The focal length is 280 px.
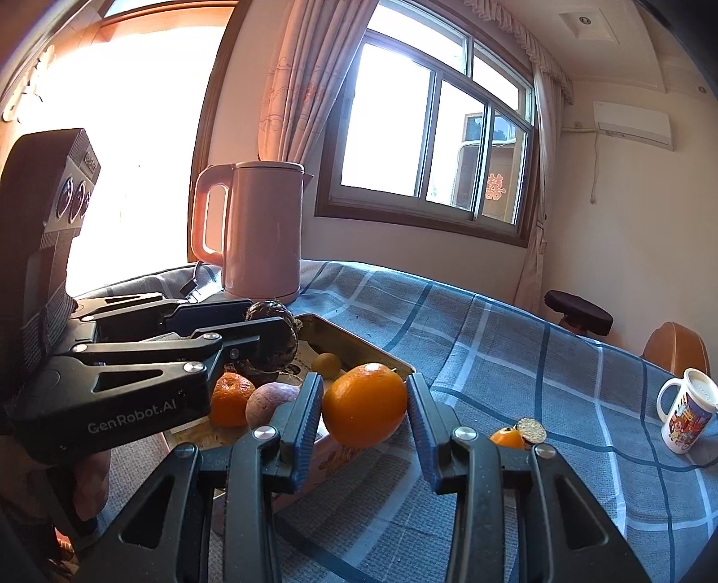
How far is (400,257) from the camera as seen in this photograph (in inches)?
56.70

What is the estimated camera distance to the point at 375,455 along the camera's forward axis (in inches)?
7.52

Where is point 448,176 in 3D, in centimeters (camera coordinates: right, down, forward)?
(54.1, -82.9, 151.8)

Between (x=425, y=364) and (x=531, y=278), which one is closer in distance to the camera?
(x=425, y=364)

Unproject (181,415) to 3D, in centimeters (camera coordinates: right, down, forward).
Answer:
(-5.8, 3.5, 7.0)

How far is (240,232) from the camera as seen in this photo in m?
0.381

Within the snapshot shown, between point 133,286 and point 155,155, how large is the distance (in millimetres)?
813

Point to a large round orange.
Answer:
[365, 412]

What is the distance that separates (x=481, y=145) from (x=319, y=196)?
124.4 centimetres

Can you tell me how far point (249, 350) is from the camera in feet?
0.387

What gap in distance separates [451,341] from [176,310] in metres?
0.325

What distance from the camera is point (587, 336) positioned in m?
1.503

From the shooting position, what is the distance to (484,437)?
73 millimetres

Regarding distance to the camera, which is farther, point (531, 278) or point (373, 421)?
point (531, 278)

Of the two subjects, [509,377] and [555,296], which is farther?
[555,296]

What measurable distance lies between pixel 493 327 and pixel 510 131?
2153 millimetres

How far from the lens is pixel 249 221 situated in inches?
14.79

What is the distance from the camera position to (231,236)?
0.386m
